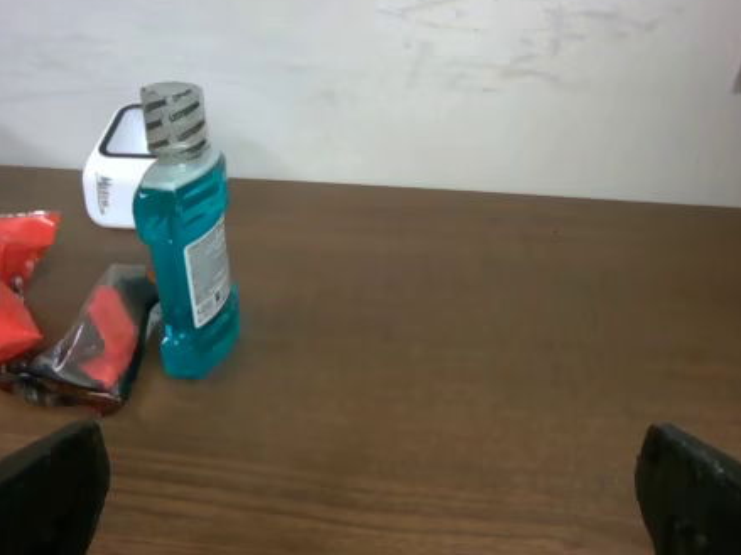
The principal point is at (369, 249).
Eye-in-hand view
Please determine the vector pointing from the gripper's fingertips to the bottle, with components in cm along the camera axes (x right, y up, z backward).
(-9.9, 6.2, -19.2)
